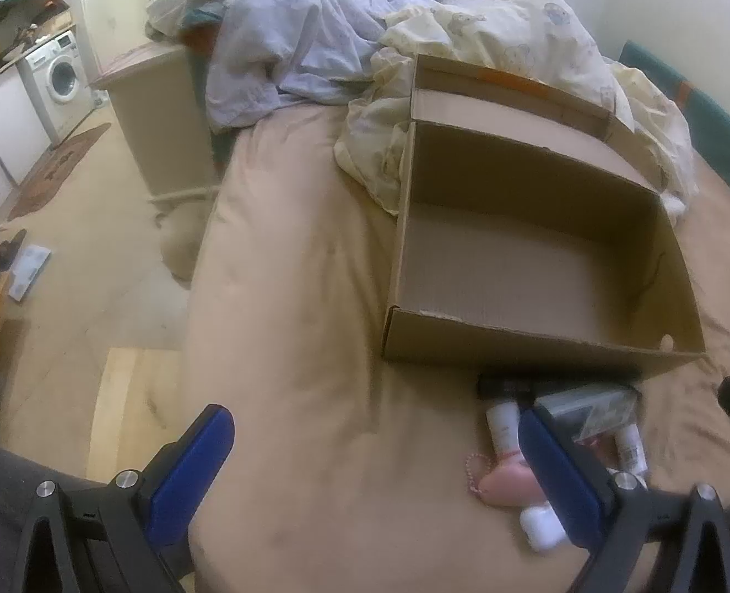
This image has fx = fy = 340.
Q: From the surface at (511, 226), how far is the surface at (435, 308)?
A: 141 millimetres
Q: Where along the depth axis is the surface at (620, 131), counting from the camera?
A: 324 millimetres
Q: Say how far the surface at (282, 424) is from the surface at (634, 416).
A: 313 millimetres
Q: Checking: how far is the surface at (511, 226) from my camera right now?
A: 348 millimetres
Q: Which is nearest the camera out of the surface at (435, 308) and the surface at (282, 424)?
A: The surface at (282, 424)
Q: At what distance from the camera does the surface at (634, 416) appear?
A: 226 millimetres
